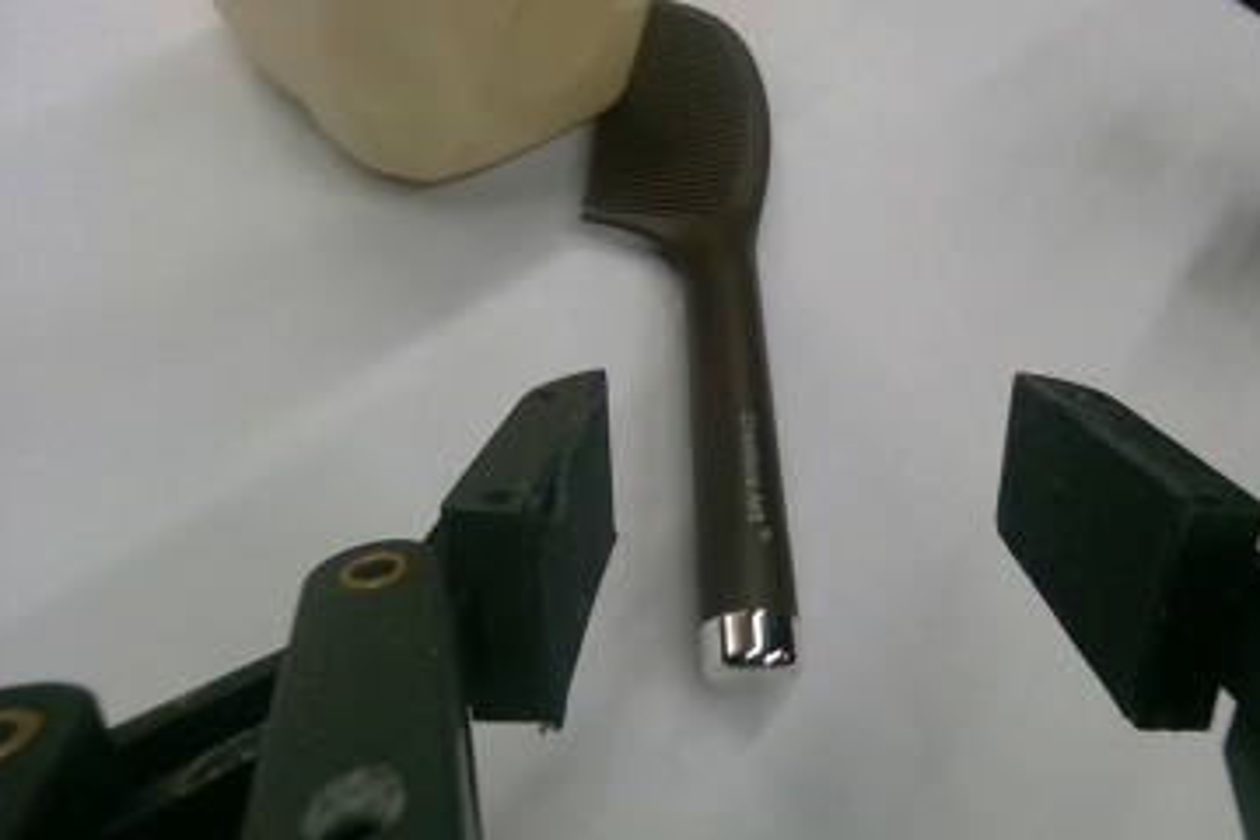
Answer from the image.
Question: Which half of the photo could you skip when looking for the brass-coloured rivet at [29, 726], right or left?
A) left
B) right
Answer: B

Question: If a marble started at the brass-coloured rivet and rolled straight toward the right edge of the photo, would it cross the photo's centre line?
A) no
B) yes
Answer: B

